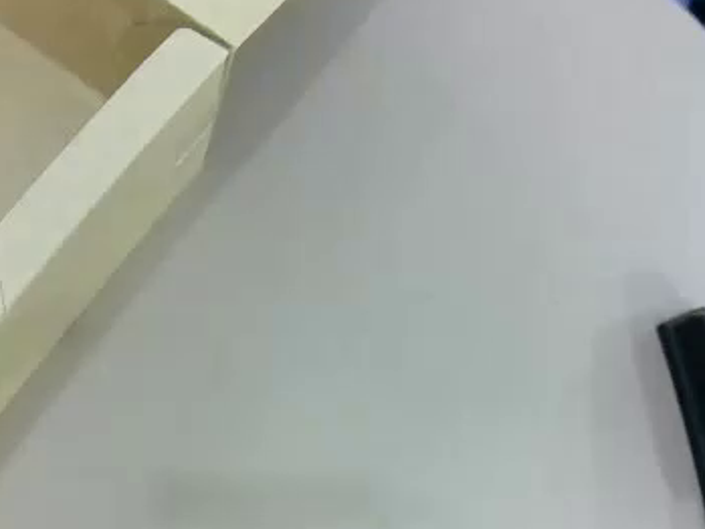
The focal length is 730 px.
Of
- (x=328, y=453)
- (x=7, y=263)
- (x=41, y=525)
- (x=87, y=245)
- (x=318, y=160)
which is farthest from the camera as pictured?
(x=318, y=160)

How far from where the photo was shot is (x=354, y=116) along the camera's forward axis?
29.9cm

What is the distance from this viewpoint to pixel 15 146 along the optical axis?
0.836ft

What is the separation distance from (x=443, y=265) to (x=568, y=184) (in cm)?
7.8

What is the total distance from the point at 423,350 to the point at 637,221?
0.431ft

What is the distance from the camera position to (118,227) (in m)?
0.216

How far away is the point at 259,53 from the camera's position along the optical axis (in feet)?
0.968

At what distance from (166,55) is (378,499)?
0.171 meters

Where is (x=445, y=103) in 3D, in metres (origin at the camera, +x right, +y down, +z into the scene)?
(0.042, -0.070, 0.315)

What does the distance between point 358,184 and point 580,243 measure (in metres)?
0.105

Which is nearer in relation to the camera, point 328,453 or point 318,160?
point 328,453

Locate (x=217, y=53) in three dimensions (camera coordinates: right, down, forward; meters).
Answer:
(-0.036, -0.059, 0.195)

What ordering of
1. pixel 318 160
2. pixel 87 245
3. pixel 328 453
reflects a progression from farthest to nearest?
pixel 318 160 → pixel 328 453 → pixel 87 245

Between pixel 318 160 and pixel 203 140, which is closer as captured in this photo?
pixel 203 140

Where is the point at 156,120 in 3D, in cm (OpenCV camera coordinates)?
(-5.0, -3.9, 18.5)

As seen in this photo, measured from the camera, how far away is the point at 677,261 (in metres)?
0.333

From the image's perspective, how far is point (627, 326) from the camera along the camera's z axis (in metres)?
0.314

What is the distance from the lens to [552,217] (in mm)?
316

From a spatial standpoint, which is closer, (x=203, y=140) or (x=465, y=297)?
(x=203, y=140)

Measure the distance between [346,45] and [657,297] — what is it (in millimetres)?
181

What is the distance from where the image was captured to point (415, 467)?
268 mm

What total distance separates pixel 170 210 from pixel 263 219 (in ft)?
0.116

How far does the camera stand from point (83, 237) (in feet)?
0.620
